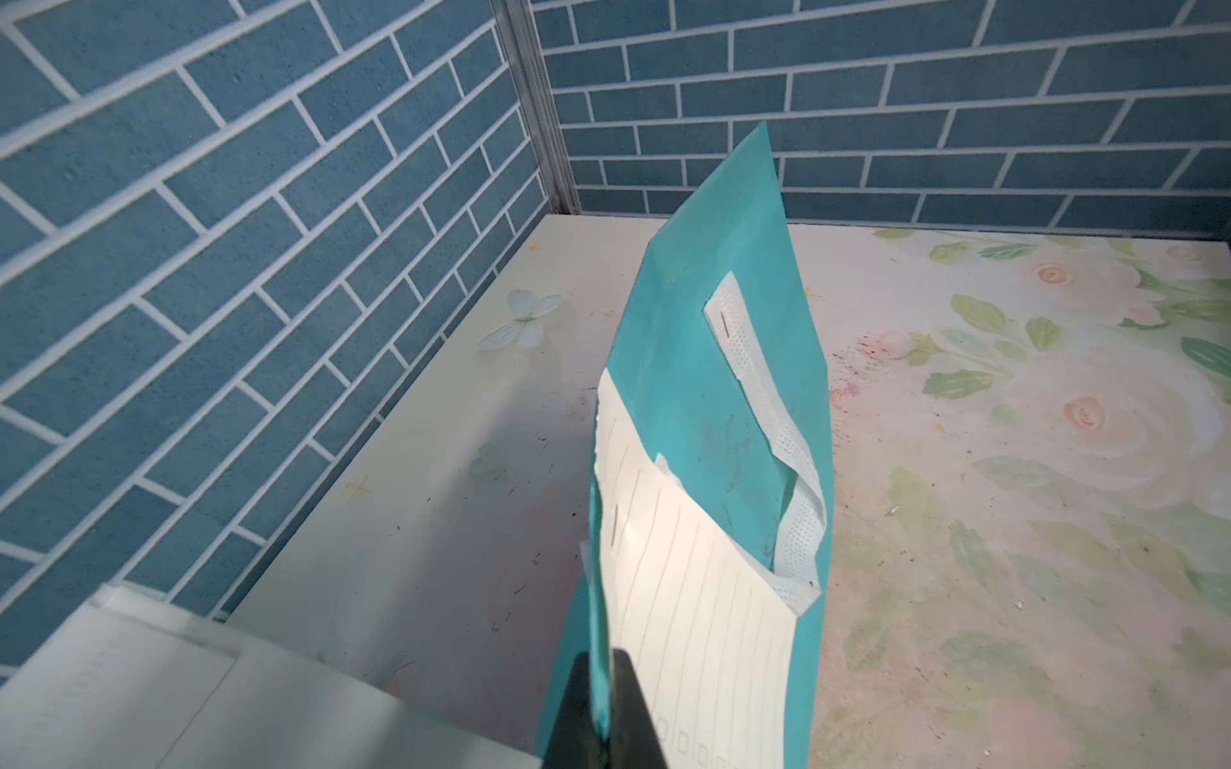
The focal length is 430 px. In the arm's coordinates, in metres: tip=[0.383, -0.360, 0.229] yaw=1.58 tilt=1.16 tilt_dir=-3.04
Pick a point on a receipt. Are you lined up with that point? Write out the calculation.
Receipt: pixel (693, 598)
Spot straight below the gripper: (601, 657)
Gap right in the image ≈ 0.020 m
Gap up in the image ≈ 0.021 m
Image right, in the arm's axes = (cos(yaw), sin(yaw)) = (cos(1.58), sin(1.58)) = (-0.009, 1.000)
Image up, in the arm's axes = (-sin(yaw), cos(yaw)) = (-1.000, -0.009)
Move = gap right * image right + gap up * image up = 0.020 * (-0.009, 1.000) + 0.021 * (-1.000, -0.009) = (-0.021, 0.020) m
New position = tip + move = (0.383, -0.360) + (-0.021, 0.020) = (0.362, -0.340) m
Length of the move = sqrt((-0.021)^2 + 0.020^2) = 0.029 m
Lined up (within 0.02 m)? 0.029 >= 0.02, so no
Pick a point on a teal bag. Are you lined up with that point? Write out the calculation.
Teal bag: pixel (706, 373)
Spot straight below the gripper: (601, 657)
Gap right in the image ≈ 0.037 m
Gap up in the image ≈ 0.100 m
Image right, in the arm's axes = (cos(yaw), sin(yaw)) = (cos(1.58), sin(1.58)) = (-0.009, 1.000)
Image up, in the arm's axes = (-sin(yaw), cos(yaw)) = (-1.000, -0.009)
Move = gap right * image right + gap up * image up = 0.037 * (-0.009, 1.000) + 0.100 * (-1.000, -0.009) = (-0.100, 0.036) m
New position = tip + move = (0.383, -0.360) + (-0.100, 0.036) = (0.283, -0.324) m
Length of the move = sqrt((-0.100)^2 + 0.036^2) = 0.106 m
Lined up (within 0.02 m)? 0.106 >= 0.02, so no
